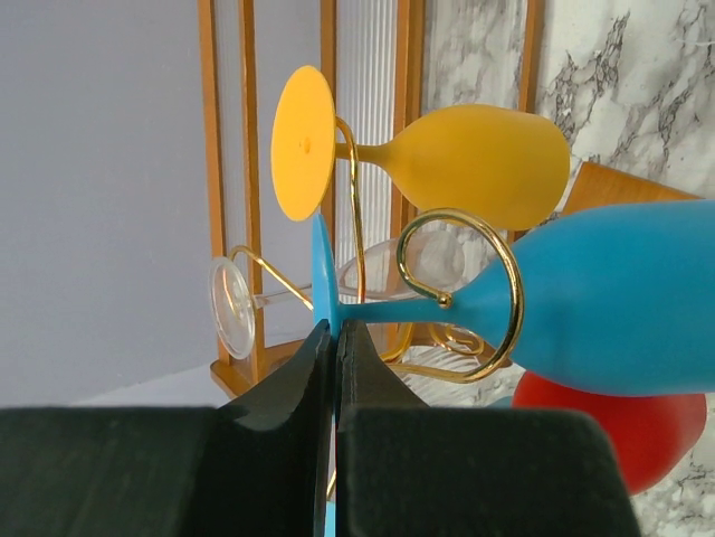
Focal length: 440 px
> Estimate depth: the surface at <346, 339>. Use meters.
That's 0.120 meters.
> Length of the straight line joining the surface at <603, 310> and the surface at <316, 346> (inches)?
Best guess: 3.9 inches.
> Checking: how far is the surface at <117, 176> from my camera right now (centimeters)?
Looks like 54.7 centimeters.
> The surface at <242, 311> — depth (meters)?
Its depth is about 0.293 meters.
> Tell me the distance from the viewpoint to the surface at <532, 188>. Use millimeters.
That's 269 millimeters.
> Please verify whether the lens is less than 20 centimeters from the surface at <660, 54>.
Nope.
